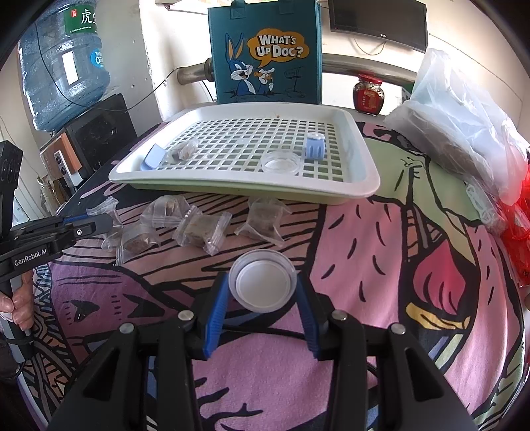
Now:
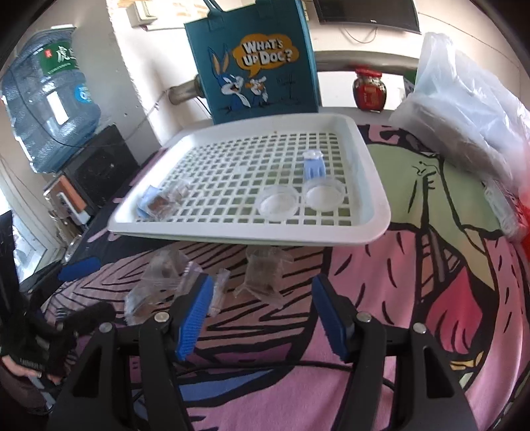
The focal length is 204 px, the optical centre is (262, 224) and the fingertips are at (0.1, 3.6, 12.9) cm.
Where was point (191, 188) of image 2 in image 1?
[196, 151]
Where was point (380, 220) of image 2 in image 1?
[371, 182]
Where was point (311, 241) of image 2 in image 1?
[309, 189]
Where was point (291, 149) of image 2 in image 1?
[292, 130]
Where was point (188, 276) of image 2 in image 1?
[190, 217]
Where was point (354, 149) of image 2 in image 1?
[350, 136]
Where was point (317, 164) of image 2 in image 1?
[317, 144]
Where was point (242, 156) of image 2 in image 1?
[246, 131]
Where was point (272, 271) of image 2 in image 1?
[273, 215]
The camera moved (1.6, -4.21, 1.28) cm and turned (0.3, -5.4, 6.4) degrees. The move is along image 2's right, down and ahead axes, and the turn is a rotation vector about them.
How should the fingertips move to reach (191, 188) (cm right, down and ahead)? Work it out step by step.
Same point in image 1: (196, 151)
Lens distortion: too large to triangulate
Depth: about 25.9 cm
Right of the camera: about -9.5 cm
Down from the camera: about -4.8 cm
From the fingertips = (right, down, depth) - fingertips = (-9.5, -4.8, 25.9) - (0.1, 3.6, 12.9) = (-9.6, -8.4, 13.0) cm
Between the fingers? no
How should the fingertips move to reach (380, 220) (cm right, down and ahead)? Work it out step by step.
Same point in image 1: (371, 182)
Lens distortion: too large to triangulate
Depth: about 13.1 cm
Right of the camera: about 8.6 cm
Down from the camera: about -0.2 cm
From the fingertips = (right, down, depth) - fingertips = (8.6, -0.2, 13.1) - (0.1, 3.6, 12.9) = (8.5, -3.8, 0.2) cm
Between the fingers? no
